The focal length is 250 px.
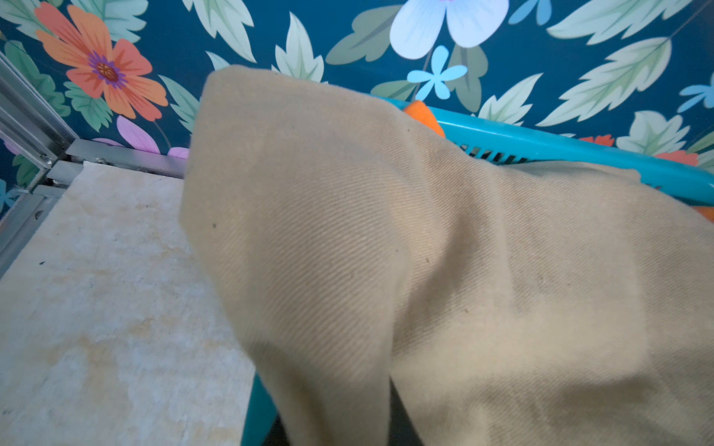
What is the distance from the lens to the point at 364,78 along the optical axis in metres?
0.19

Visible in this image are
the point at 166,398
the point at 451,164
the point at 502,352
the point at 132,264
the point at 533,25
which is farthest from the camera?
the point at 132,264

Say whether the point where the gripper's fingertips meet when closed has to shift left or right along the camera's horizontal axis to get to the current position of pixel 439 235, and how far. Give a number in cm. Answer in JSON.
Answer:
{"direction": "right", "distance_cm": 4.3}

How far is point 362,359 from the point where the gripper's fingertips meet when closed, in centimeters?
3.5

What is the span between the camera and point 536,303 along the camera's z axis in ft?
0.39

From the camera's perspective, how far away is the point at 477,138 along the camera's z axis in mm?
184

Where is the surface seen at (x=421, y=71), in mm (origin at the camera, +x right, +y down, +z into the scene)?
(54, -103, 181)

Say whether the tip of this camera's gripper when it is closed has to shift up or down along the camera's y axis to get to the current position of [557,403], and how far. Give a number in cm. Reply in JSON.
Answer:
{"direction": "down", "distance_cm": 2.7}

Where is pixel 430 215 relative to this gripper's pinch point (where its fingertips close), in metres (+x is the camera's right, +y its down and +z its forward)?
(0.038, -0.054, 0.021)

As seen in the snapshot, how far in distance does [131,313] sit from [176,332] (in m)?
0.04

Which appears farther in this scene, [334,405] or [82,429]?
[82,429]

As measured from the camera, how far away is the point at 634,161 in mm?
188

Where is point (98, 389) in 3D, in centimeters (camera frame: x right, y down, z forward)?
(-17.1, 10.7, 17.0)

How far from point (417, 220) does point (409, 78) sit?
0.13 m

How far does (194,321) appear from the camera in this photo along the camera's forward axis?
0.20m

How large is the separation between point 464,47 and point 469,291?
15.2cm

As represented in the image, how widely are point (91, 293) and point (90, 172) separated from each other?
0.12 meters

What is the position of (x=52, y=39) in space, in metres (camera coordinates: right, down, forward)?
(-0.227, -0.133, 0.191)

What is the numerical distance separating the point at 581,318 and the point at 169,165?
358 millimetres

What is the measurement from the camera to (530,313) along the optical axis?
116mm

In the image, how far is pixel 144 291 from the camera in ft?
0.66

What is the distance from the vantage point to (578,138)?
214mm

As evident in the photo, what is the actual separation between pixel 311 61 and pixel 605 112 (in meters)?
0.23

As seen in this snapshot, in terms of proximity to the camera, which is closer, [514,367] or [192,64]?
[514,367]

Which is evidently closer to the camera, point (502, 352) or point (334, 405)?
point (334, 405)

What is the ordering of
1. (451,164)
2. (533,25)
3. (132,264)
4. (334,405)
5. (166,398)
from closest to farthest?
(334,405), (451,164), (533,25), (166,398), (132,264)

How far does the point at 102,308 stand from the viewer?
19.1 cm
